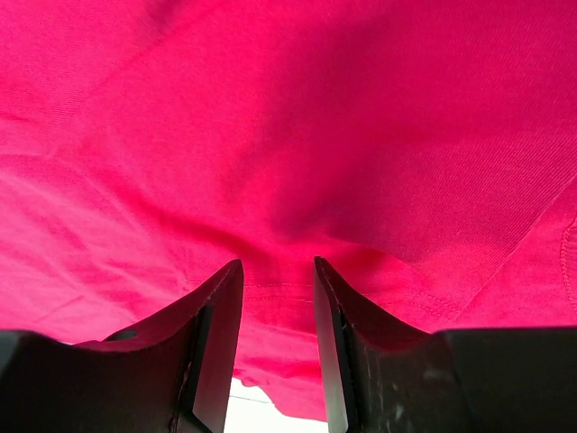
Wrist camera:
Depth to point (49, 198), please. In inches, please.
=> About 7.3 inches
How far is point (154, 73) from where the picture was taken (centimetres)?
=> About 11.2 centimetres
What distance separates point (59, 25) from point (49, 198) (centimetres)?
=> About 10.9 centimetres
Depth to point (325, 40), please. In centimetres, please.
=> About 9.6 centimetres
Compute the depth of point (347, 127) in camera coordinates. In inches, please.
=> About 4.5 inches
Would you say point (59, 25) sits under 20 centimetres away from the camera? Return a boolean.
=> True
